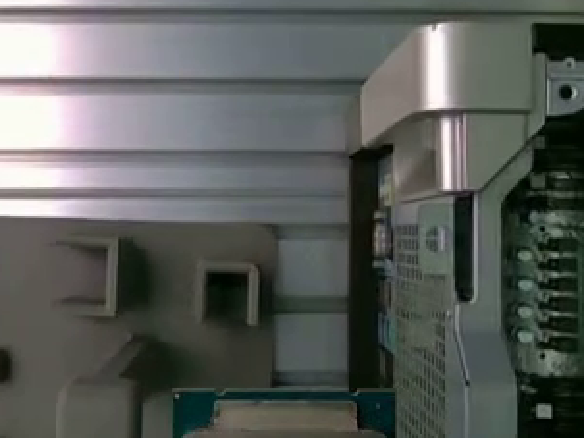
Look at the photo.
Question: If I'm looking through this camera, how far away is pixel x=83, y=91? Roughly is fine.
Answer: 41 centimetres

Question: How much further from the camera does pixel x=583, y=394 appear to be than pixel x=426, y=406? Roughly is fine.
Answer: 10 centimetres

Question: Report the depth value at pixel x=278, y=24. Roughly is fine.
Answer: 42 centimetres

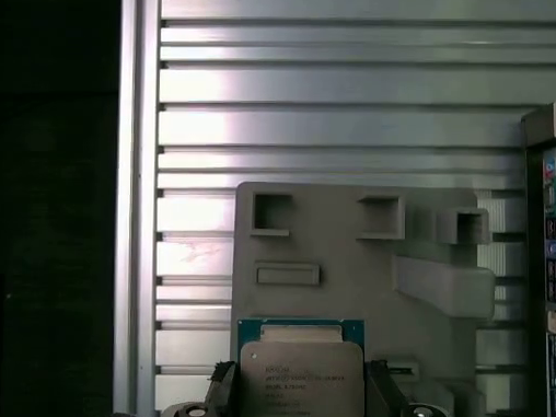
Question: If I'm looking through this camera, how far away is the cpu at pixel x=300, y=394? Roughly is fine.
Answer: 15 centimetres

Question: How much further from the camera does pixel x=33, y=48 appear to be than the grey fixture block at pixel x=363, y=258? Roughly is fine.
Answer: 84 centimetres

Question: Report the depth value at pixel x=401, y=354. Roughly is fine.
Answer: 38 centimetres

